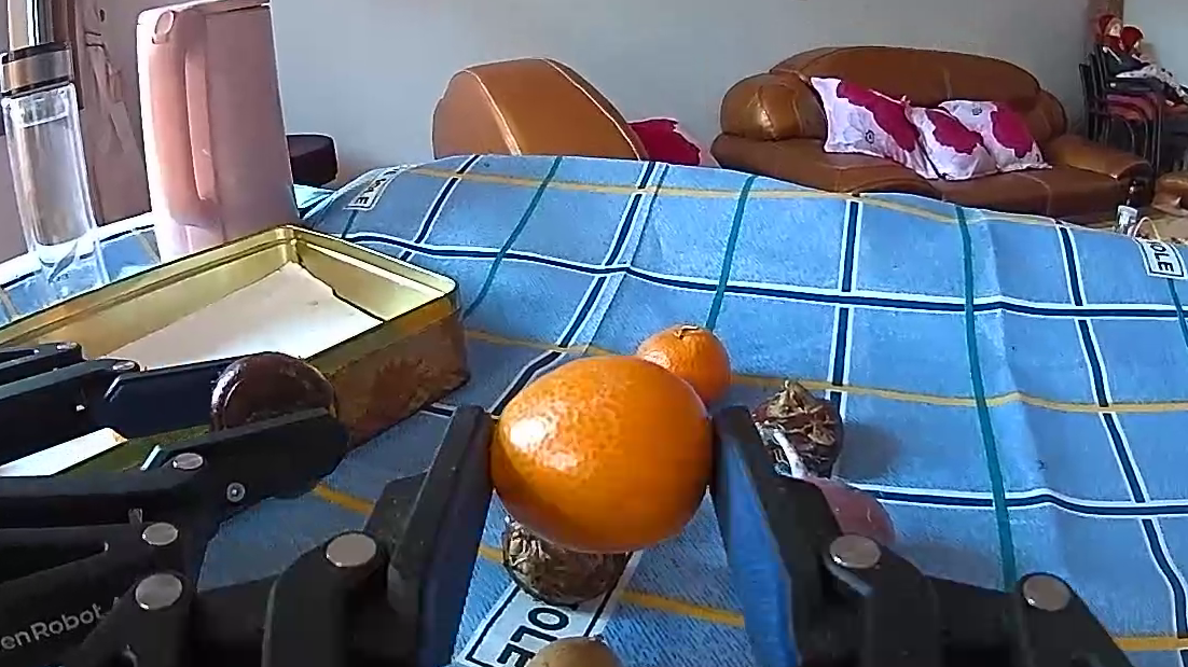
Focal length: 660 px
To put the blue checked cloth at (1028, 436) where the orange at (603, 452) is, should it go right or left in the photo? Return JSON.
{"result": "left"}

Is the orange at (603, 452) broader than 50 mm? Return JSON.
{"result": false}

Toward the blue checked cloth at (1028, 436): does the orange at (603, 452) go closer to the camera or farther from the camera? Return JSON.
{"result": "farther"}

